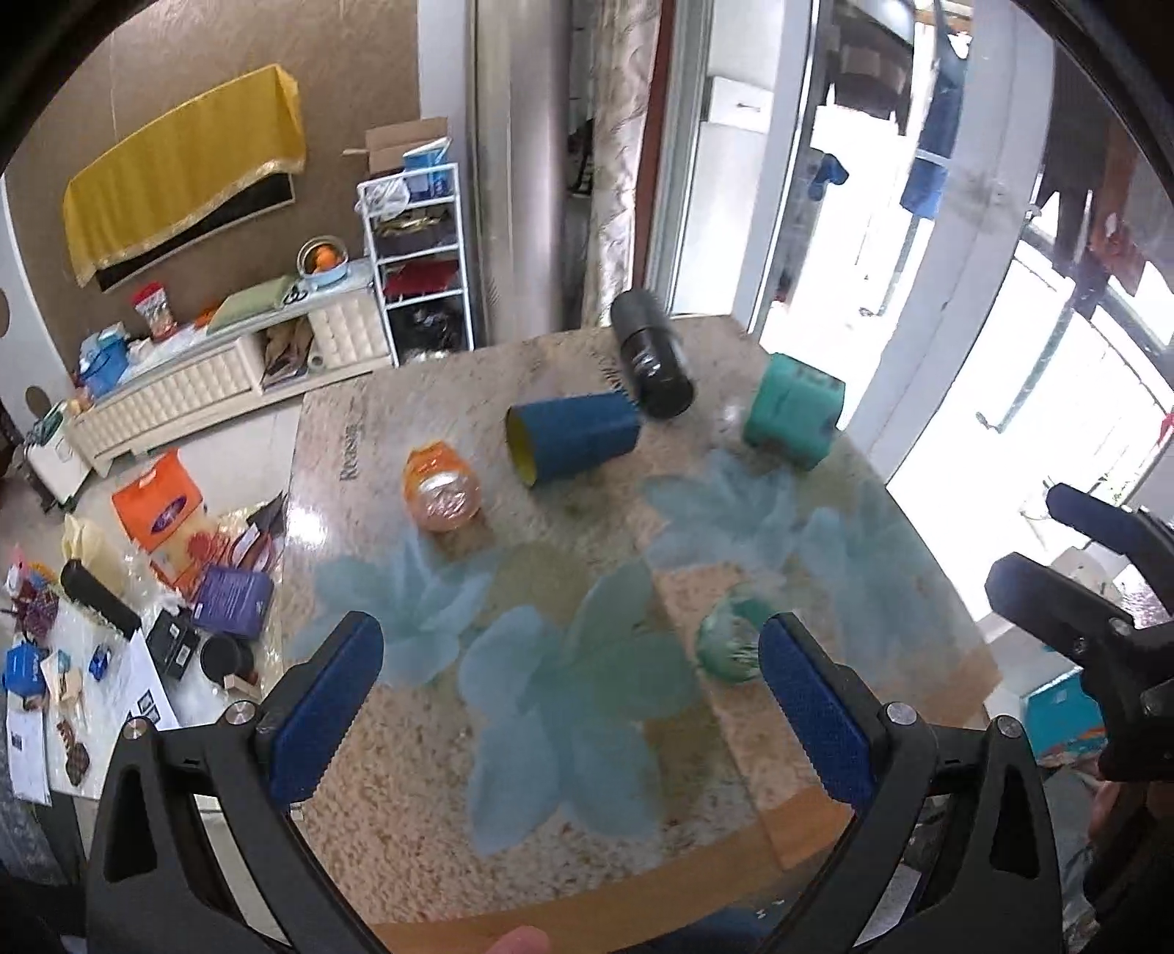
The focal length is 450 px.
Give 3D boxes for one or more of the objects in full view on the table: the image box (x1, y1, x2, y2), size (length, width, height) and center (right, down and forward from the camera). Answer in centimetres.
1. orange plastic bottle: [403, 442, 481, 533], [6.3, 5.5, 6.3], [-12.5, 1.1, 37.8] cm
2. blue cup: [506, 391, 641, 487], [11.8, 7.8, 7.4], [-1.0, -3.7, 41.9] cm

